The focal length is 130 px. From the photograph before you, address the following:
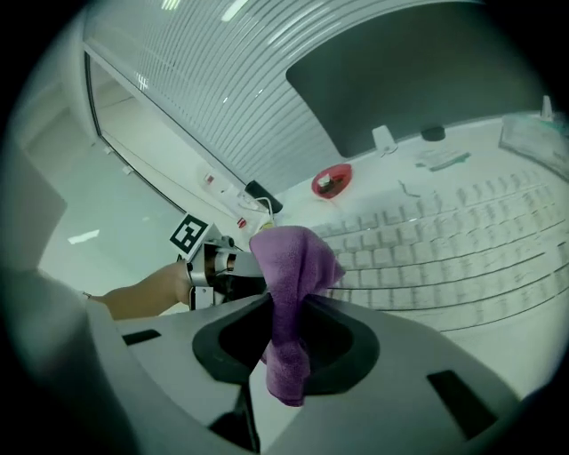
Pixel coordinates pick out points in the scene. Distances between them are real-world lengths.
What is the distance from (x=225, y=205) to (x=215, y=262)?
162.1 cm

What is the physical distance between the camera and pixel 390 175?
0.200 meters

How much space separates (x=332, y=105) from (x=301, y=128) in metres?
0.122

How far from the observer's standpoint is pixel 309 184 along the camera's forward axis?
383mm

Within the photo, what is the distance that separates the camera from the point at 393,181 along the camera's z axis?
0.190 m

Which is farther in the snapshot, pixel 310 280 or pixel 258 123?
pixel 258 123

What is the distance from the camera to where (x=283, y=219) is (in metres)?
0.361

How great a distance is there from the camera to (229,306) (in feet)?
0.257

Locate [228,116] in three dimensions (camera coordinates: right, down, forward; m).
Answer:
(-0.185, -0.351, 0.336)

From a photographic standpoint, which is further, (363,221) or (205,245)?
(205,245)

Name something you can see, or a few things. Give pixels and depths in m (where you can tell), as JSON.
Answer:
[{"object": "cloth", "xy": [289, 259], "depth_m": 0.098}, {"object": "keyboard", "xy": [444, 250]}]

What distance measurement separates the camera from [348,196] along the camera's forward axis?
245mm

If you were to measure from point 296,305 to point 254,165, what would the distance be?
1.612 ft

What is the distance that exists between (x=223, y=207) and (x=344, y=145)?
1625mm

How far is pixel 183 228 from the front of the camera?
0.583 ft

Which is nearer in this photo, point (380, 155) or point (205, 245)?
point (205, 245)

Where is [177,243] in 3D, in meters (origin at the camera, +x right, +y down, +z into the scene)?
(-0.160, 0.023, 0.165)

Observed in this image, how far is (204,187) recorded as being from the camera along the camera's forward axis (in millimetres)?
1448
